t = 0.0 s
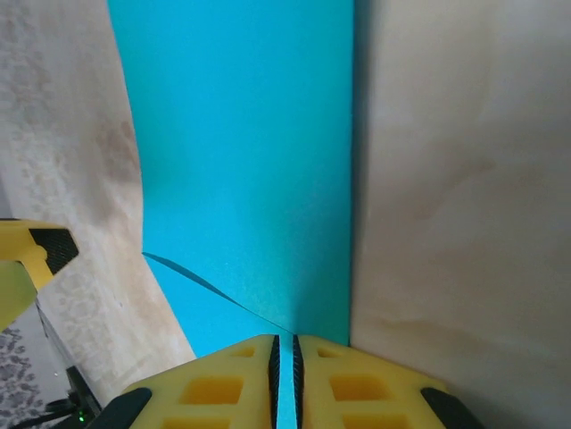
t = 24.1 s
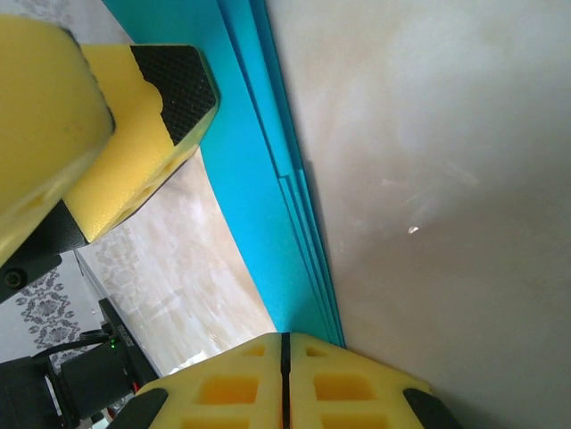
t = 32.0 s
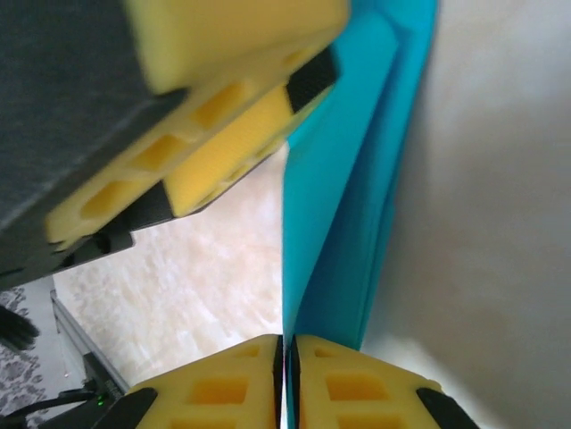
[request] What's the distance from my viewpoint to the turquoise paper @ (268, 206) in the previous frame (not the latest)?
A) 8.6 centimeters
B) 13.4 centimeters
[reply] A
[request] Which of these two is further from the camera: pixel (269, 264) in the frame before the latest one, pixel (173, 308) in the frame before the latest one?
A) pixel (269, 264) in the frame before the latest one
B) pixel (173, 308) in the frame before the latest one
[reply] B
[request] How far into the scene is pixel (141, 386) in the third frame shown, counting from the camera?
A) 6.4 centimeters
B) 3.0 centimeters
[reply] A
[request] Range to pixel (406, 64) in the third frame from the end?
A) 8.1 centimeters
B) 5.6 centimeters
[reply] B
